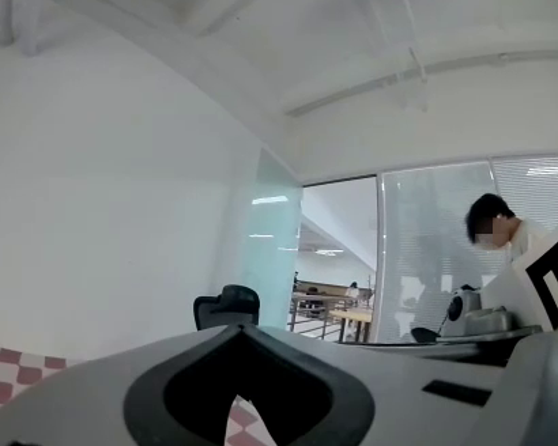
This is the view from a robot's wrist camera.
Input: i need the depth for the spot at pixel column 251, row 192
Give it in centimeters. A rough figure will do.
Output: About 186 centimeters.
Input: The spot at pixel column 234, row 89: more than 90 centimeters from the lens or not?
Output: Yes.
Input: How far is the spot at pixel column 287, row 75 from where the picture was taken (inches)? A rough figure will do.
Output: About 89 inches.
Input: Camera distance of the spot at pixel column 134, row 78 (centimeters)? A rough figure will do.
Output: About 99 centimeters.
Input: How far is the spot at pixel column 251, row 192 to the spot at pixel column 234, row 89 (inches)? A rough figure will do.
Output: About 48 inches.
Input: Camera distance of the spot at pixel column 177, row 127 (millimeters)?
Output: About 1288 millimeters.
